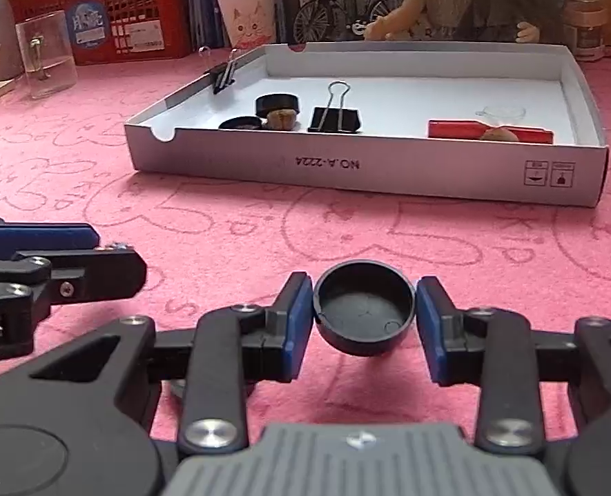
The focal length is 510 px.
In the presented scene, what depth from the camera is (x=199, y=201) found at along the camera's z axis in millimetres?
304

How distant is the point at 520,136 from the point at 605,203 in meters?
0.08

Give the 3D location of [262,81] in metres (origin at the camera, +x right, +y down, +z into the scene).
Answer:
(-0.045, -0.165, 0.494)

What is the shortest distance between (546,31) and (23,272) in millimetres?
478

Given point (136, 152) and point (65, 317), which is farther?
point (136, 152)

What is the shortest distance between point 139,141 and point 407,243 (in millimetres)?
195

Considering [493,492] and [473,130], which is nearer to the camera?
[493,492]

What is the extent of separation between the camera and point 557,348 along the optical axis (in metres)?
0.09

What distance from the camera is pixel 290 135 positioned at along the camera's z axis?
28.4 cm

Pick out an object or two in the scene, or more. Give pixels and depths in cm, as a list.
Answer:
- black cap [364, 305]: 15.8 cm

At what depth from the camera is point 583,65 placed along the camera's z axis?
45.0 centimetres

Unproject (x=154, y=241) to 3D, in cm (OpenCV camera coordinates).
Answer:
(-8.2, -0.2, 27.3)

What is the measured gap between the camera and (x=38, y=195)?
33.9 cm

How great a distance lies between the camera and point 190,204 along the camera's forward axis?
0.30 meters

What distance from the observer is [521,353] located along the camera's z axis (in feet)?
0.26

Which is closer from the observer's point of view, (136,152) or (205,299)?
(205,299)

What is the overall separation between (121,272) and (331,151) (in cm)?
14.5

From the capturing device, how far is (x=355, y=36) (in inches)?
23.96
